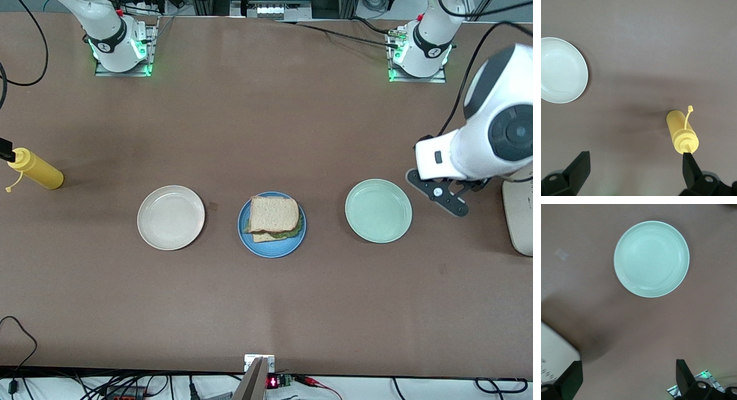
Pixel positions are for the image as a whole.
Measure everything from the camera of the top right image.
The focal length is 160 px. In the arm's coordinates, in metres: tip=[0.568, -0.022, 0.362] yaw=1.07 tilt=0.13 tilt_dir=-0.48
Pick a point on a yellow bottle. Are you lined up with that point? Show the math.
Yellow bottle: at (681, 135)
Spot straight below the gripper: (643, 89)
Offset right in the image ≈ 0.092 m
Offset up in the image ≈ -0.081 m
Image right, in the arm's axes = (cos(yaw), sin(yaw)) = (cos(1.07), sin(1.07)) = (0.480, 0.877)
Image up, in the arm's axes = (-sin(yaw), cos(yaw)) = (-0.877, 0.480)
Move = offset right × image right + offset up × image up = 0.092 × (0.480, 0.877) + (-0.081) × (-0.877, 0.480) = (0.115, 0.042) m
Target = tip + move = (0.568, -0.022) + (0.115, 0.042) = (0.683, 0.020) m
Length of the move = √(0.115² + 0.042²) = 0.122 m
Lined up (within 0.02 m)? 0.122 ≥ 0.02, so no
